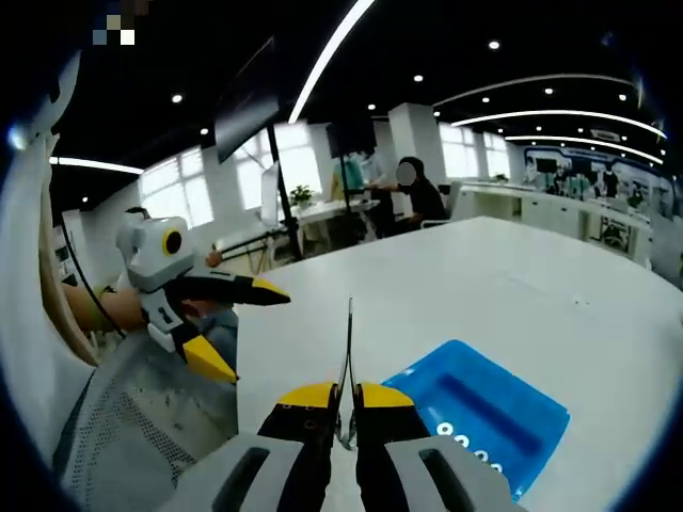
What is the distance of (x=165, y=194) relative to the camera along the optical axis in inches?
122.36

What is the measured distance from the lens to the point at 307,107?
3.349 meters

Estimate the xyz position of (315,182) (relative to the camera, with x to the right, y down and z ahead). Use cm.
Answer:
(-56.2, -175.4, 410.1)

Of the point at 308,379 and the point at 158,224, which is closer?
the point at 158,224

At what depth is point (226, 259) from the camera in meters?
3.943

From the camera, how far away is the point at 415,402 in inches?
8.49

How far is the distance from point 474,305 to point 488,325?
0.064 m

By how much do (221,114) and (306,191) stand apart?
7.946 feet

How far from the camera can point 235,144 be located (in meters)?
0.748

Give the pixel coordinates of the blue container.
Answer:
(523, 427)

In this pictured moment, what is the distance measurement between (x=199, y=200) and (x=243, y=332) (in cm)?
421.2

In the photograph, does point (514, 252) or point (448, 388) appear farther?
point (514, 252)

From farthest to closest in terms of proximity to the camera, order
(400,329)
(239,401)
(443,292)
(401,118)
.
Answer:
(401,118) > (443,292) > (400,329) > (239,401)

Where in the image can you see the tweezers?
[348,347]

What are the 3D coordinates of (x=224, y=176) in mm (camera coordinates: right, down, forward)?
(-2224, -1802, 3491)

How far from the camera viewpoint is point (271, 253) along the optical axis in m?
2.135

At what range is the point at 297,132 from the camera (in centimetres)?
369.1

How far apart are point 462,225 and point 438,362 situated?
0.850 m

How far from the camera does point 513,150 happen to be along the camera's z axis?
4.801m
